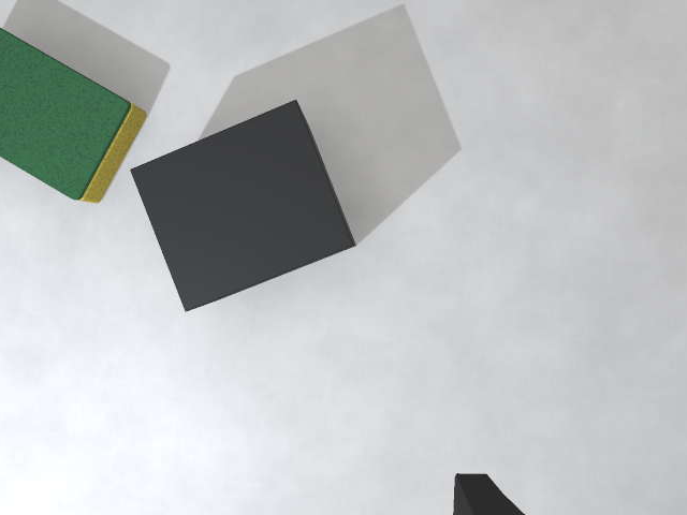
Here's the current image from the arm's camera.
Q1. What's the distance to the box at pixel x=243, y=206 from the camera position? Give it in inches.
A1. Looks like 12.5 inches.

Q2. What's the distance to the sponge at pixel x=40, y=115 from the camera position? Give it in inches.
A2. Looks like 14.2 inches.

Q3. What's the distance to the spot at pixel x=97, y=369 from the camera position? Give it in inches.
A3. Looks like 15.6 inches.

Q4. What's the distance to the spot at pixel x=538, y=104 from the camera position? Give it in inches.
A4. Looks like 15.0 inches.

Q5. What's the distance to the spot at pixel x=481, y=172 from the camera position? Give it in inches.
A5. Looks like 15.1 inches.

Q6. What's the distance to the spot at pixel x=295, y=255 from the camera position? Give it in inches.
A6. Looks like 12.4 inches.

